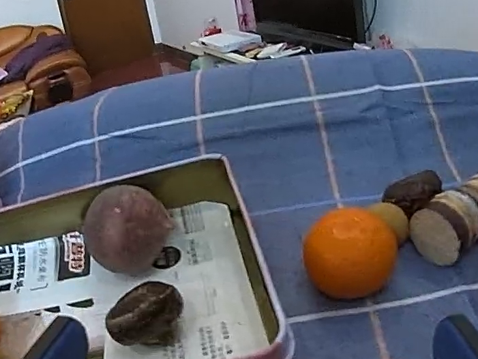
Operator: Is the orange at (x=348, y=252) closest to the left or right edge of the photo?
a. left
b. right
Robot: b. right
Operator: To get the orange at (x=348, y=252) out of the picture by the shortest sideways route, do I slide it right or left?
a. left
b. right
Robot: b. right
